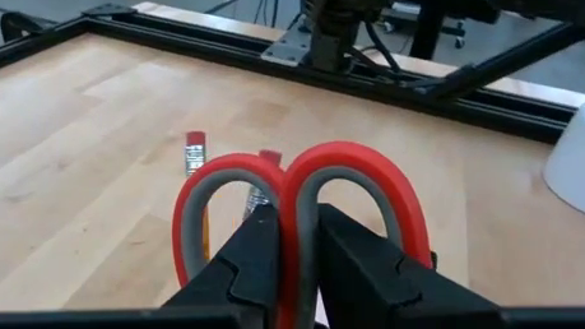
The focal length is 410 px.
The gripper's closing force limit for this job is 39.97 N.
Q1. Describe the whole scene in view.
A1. A pair of scissors with red and gray handles is held upright by dark gripper fingers above a light wooden table. Two pencils with reddish erasers are partly visible behind the handles. A black metal frame runs along the far side of the table, and part of a white object shows at the right edge.

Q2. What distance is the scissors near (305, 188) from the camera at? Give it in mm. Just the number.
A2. 98

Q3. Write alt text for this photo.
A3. Dark gripper fingers hold red and gray scissors by a wooden tabletop with pencils behind them.

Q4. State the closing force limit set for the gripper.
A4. 39.97 N

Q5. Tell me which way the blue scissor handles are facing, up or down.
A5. They face up, but they're red and gray, not blue.

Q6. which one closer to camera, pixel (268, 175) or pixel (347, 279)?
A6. pixel (347, 279)

